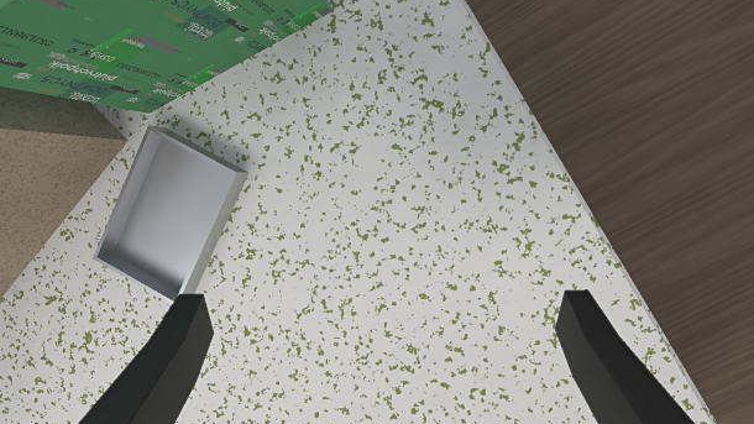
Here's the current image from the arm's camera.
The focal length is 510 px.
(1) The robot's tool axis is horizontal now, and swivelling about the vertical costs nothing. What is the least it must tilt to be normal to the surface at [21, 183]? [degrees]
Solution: 0°
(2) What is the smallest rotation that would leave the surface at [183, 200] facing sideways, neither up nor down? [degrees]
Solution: 90°
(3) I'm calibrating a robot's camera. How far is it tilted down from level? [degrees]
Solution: 78°
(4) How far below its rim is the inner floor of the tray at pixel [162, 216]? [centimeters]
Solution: 1.0 cm
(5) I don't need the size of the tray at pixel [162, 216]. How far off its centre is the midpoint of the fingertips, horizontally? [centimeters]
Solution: 10.9 cm
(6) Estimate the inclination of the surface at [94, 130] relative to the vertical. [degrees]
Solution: 0°
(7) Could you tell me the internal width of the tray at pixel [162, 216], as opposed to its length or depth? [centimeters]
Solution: 4.1 cm
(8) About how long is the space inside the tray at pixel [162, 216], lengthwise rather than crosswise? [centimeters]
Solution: 6.1 cm
